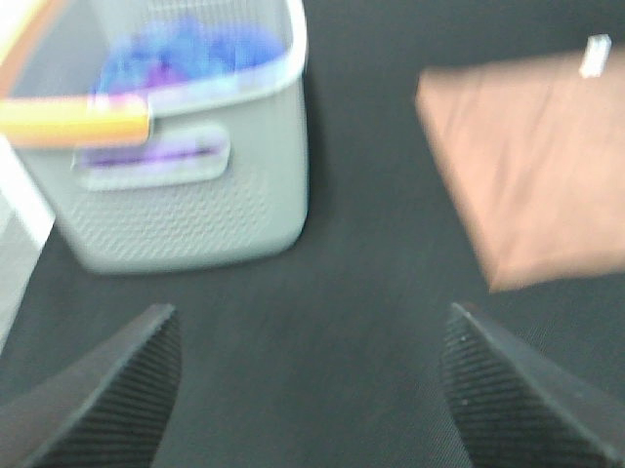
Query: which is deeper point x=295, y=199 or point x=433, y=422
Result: Point x=295, y=199
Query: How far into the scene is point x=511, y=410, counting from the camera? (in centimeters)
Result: About 8.5 centimeters
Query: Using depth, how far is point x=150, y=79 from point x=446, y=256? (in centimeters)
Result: About 34.3 centimeters
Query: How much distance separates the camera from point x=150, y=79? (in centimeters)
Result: About 48.4 centimeters
